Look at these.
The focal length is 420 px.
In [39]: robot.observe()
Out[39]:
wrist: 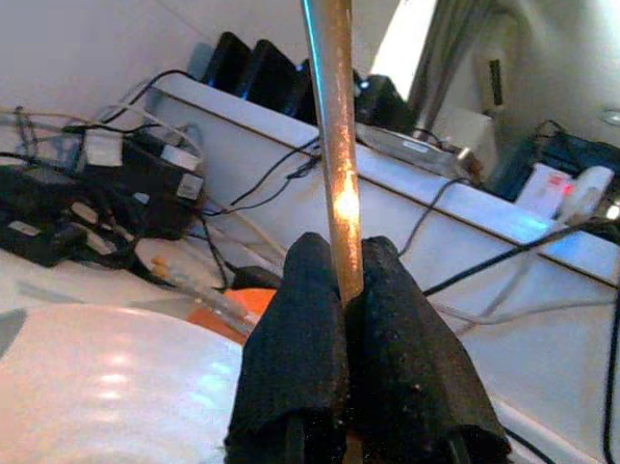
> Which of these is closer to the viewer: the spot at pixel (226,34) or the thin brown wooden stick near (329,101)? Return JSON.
{"answer": "thin brown wooden stick near (329,101)"}
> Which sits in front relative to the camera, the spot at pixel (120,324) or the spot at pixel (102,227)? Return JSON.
{"answer": "spot at pixel (120,324)"}
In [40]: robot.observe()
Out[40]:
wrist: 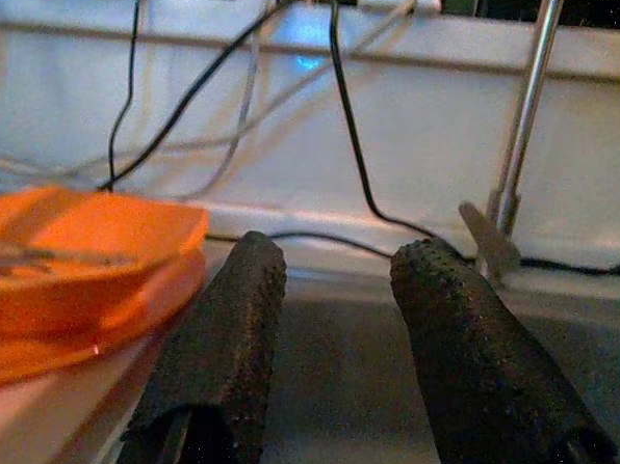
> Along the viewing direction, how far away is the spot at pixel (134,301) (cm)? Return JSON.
{"answer_cm": 26.8}
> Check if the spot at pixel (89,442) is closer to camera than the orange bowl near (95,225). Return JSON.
{"answer": true}
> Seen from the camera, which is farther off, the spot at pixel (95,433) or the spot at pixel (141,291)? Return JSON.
{"answer": "spot at pixel (141,291)"}
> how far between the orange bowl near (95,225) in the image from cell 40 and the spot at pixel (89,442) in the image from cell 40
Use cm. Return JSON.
{"answer_cm": 20.6}
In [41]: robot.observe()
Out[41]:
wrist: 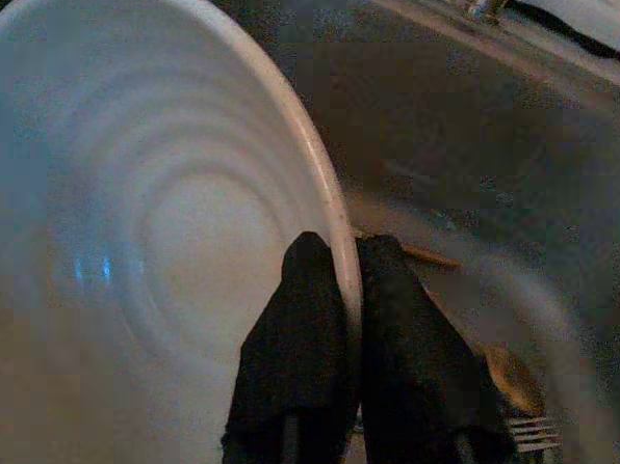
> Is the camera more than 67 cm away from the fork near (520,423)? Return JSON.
{"answer": false}
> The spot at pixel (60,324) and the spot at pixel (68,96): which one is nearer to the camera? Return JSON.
{"answer": "spot at pixel (68,96)"}
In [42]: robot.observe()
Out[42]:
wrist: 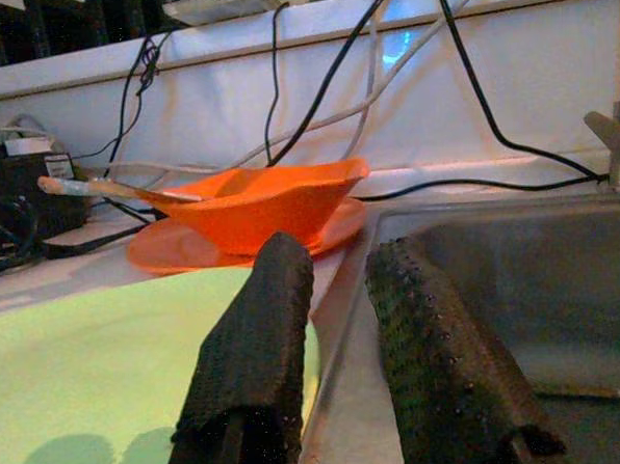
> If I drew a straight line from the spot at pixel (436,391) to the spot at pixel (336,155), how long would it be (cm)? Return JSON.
{"answer_cm": 48.2}
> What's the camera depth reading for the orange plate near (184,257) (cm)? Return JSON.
{"answer_cm": 35.5}
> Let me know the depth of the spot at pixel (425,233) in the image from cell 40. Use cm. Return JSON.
{"answer_cm": 43.0}
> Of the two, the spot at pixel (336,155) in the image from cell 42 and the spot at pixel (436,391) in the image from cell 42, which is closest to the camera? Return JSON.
{"answer": "spot at pixel (436,391) in the image from cell 42"}
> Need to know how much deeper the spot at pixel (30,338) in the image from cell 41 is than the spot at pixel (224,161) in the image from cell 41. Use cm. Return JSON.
{"answer_cm": 2.7}
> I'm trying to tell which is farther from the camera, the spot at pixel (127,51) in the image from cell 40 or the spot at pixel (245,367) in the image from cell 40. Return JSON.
{"answer": "spot at pixel (127,51) in the image from cell 40"}
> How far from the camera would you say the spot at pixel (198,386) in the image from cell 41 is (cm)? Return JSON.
{"answer_cm": 14.1}
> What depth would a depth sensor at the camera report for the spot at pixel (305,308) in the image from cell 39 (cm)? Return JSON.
{"answer_cm": 6.8}
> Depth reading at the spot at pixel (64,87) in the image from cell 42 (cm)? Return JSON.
{"answer_cm": 60.7}
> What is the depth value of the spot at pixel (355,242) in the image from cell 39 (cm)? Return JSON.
{"answer_cm": 7.7}
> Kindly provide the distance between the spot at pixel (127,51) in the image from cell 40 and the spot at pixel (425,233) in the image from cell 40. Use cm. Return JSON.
{"answer_cm": 35.8}
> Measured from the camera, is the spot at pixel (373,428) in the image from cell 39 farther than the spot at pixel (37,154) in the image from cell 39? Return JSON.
{"answer": false}
